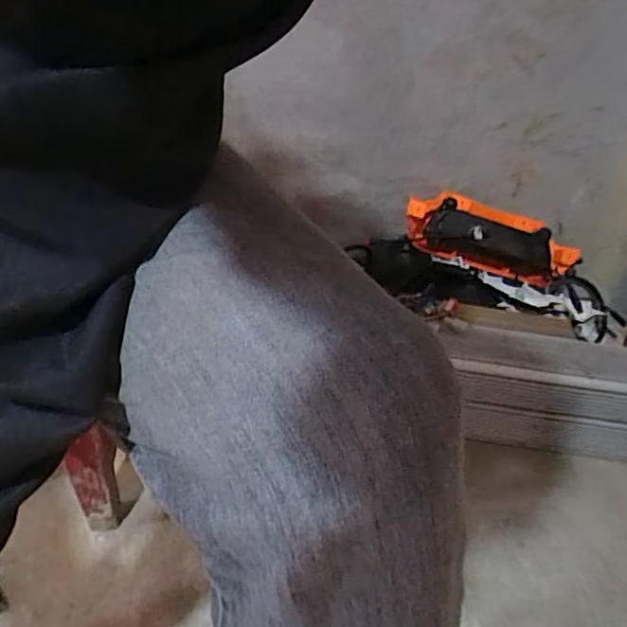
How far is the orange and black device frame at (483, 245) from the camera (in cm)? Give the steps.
Edges: (407, 206), (579, 263)
Physical size ≈ 28.3 cm
Size in pixels = √((579 - 407)² + (263 - 206)²) = 181 px
Focal length ≈ 570 px
Depth = focal length × physical size / size in pixels = 570 × 28.3 / 181 = 89.1 cm
